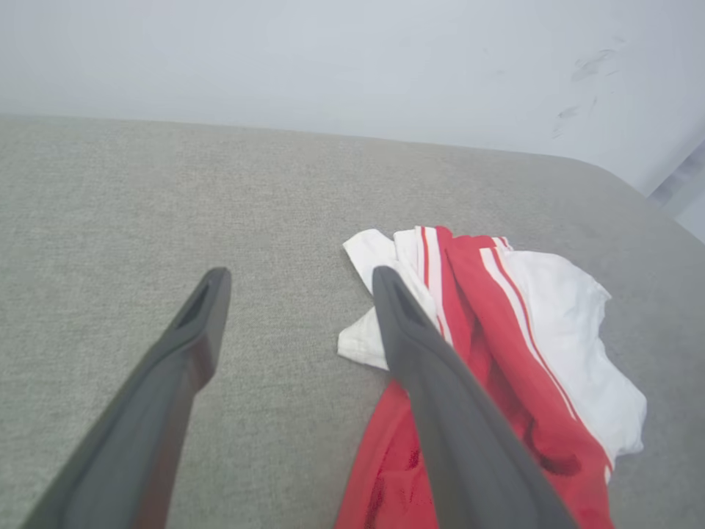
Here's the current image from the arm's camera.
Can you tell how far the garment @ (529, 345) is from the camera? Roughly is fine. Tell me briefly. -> 237 millimetres or so.
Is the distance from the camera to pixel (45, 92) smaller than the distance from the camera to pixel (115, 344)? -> No.
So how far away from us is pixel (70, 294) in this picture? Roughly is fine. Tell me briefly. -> About 198 millimetres from the camera.
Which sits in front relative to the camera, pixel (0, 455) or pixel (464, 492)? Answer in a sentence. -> It's pixel (464, 492).
